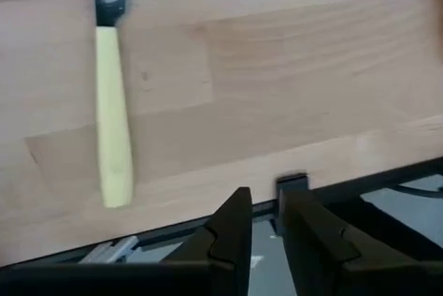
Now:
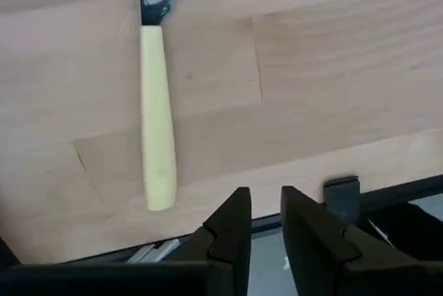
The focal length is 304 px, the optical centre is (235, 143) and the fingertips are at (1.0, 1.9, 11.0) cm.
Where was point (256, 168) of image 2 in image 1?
[211, 165]
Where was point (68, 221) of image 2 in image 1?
[21, 220]
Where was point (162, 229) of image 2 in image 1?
[118, 226]
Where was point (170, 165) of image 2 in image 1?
[126, 163]
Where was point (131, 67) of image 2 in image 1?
[85, 67]
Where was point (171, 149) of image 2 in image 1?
[126, 147]
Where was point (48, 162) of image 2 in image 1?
out of view
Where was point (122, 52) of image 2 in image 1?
[77, 52]
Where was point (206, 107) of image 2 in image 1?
[160, 106]
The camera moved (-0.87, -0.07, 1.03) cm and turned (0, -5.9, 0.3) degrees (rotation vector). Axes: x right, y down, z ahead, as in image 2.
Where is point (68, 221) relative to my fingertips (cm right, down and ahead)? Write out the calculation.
Match in image 1: (21, 220)
Lens distortion: small
Corrected for the turn = (21, 220) rotated by (0, 5.9, -0.3) degrees = (65, 216)
Parallax in y = 216 − 221 = -5 px, too small to triangulate
Depth ≈ 20.8 cm
Right of the camera = (x − centre x) × depth / focal length = (68 − 235) × 20.8 / 304 = -11.4 cm
Down from the camera = (y − centre y) × depth / focal length = (221 − 143) × 20.8 / 304 = 5.3 cm
Offset = (right, down, depth) − fingertips = (-11.4, 5.3, 20.8) − (1.0, 1.9, 11.0) = (-12.4, 3.4, 9.8) cm
Would closing now pinch that exact spot? no
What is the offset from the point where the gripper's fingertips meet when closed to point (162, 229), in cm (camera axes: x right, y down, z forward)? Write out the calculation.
Match in image 1: (118, 226)
Lens distortion: small
Corrected for the turn = (118, 226) rotated by (0, 5.9, -0.3) degrees = (153, 224)
Parallax in x = 153 − 162 = -9 px, too small to triangulate
Depth ≈ 22.3 cm
Right of the camera = (x − centre x) × depth / focal length = (162 − 235) × 22.3 / 304 = -5.4 cm
Down from the camera = (y − centre y) × depth / focal length = (229 − 143) × 22.3 / 304 = 6.3 cm
Offset = (right, down, depth) − fingertips = (-5.4, 6.3, 22.3) − (1.0, 1.9, 11.0) = (-6.4, 4.4, 11.3) cm
Would closing now pinch that exact spot? no
